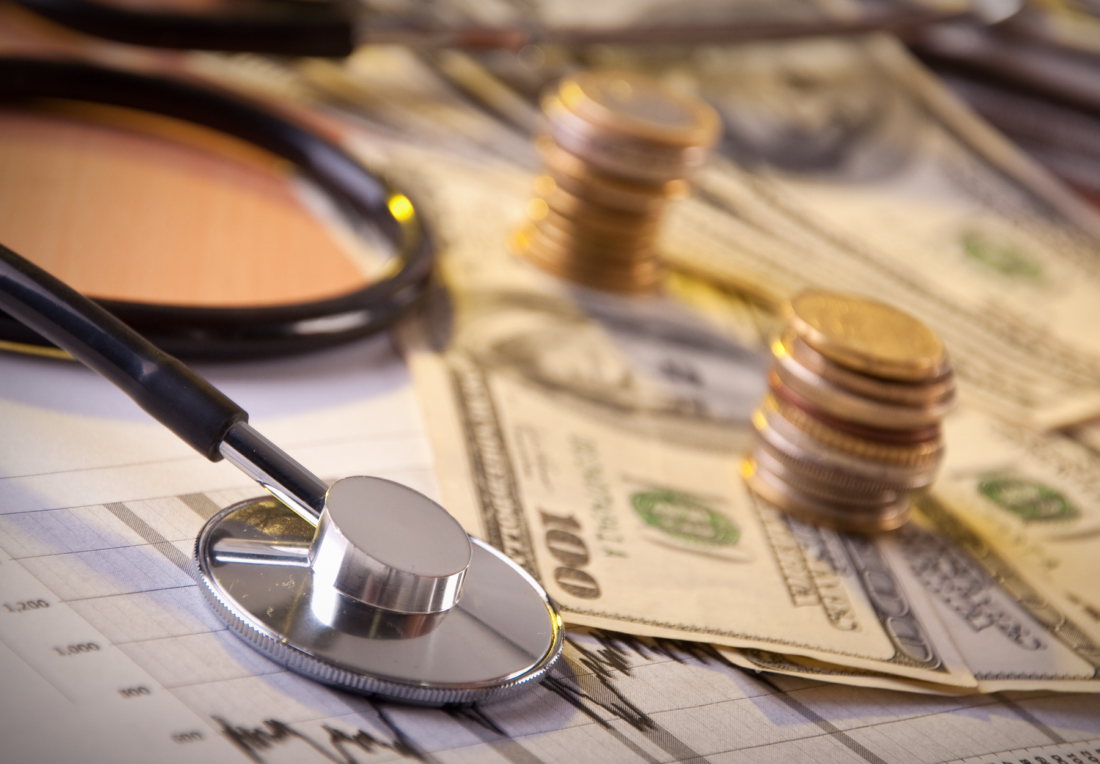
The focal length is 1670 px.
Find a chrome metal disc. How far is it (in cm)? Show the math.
Pixel: (366, 633)
Edges: (198, 570), (551, 663)
Size in the image = sqrt((551 - 198)^2 + (663 - 570)^2) = 365 px
Physical size: about 4.2 cm
Distance = focal length * physical size / size in the image = 1670 * 4.2 / 365 = 19.2 cm
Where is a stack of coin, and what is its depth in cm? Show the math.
Pixel: (852, 414)
Edges: (830, 524), (871, 299)
Size in the image = sqrt((871 - 830)^2 + (524 - 299)^2) = 229 px
Physical size: about 3.3 cm
Distance = focal length * physical size / size in the image = 1670 * 3.3 / 229 = 24.1 cm
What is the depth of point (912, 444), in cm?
24.3
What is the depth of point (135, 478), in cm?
21.6
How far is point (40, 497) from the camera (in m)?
0.208
